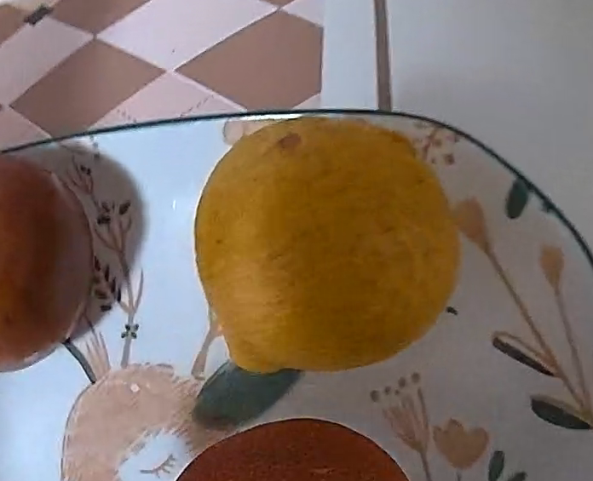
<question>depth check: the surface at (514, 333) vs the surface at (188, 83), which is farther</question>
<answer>the surface at (188, 83)</answer>
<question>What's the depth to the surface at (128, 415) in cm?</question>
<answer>15.3 cm</answer>
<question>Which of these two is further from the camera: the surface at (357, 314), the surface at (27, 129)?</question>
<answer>the surface at (27, 129)</answer>
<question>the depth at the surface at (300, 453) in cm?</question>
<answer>8.5 cm</answer>
